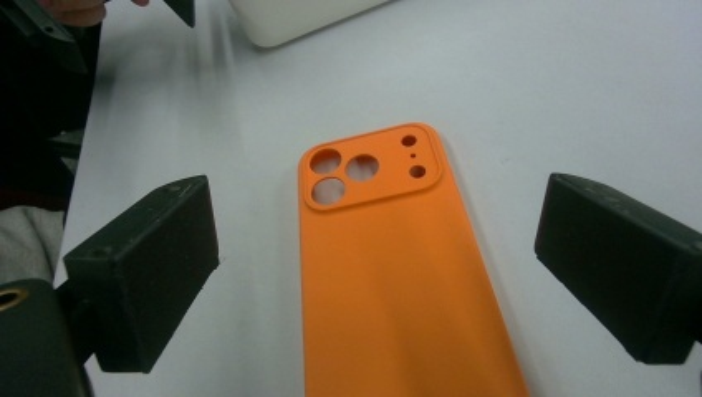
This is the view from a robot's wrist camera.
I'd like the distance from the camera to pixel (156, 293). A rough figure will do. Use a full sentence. Pixel (156, 293) is at a depth of 7 cm.
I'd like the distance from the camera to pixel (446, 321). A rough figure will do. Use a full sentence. Pixel (446, 321) is at a depth of 13 cm.
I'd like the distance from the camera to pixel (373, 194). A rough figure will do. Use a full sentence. Pixel (373, 194) is at a depth of 17 cm.
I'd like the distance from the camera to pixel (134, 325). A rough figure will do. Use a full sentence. Pixel (134, 325) is at a depth of 6 cm.
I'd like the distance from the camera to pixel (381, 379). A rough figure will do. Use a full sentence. Pixel (381, 379) is at a depth of 12 cm.
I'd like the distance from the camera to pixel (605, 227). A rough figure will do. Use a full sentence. Pixel (605, 227) is at a depth of 7 cm.
